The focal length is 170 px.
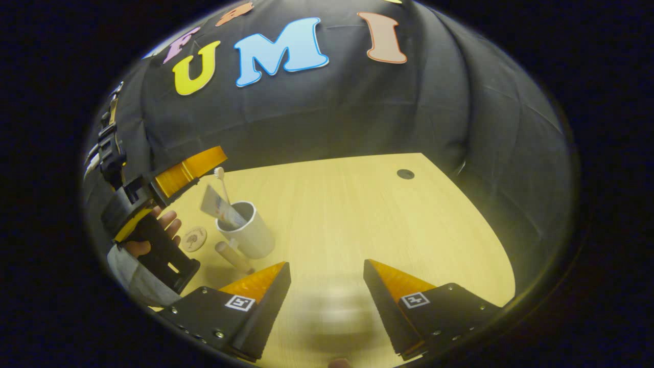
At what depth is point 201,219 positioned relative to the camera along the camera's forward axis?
37.5cm

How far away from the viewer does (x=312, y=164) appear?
1.811 ft

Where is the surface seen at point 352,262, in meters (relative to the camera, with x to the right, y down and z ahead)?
(0.048, 0.117, 0.258)

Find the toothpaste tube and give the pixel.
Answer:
(216, 208)

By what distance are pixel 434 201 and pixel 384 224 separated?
16.0cm

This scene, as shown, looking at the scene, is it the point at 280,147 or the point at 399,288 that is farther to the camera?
the point at 280,147

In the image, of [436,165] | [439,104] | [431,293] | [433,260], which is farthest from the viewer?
[436,165]

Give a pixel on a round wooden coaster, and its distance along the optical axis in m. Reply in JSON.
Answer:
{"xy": [194, 238], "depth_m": 0.314}

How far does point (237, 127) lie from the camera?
530 millimetres

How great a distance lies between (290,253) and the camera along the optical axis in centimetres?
28.4

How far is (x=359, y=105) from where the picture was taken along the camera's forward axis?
462mm

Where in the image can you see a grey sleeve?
[135,276]

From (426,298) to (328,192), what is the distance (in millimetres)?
364

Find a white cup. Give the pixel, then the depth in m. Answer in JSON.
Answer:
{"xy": [249, 231], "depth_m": 0.246}

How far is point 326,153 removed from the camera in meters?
0.59

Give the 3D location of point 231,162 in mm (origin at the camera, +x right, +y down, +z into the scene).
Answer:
(-396, -185, 634)

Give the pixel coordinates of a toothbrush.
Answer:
(220, 176)

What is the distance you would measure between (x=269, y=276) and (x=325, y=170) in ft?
1.41

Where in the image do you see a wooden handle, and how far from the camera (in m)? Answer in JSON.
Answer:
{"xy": [233, 256], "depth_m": 0.211}

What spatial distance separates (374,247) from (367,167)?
302mm

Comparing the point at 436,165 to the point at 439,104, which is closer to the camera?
the point at 439,104

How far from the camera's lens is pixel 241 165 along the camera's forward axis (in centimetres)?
64.3

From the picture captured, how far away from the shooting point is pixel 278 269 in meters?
0.13
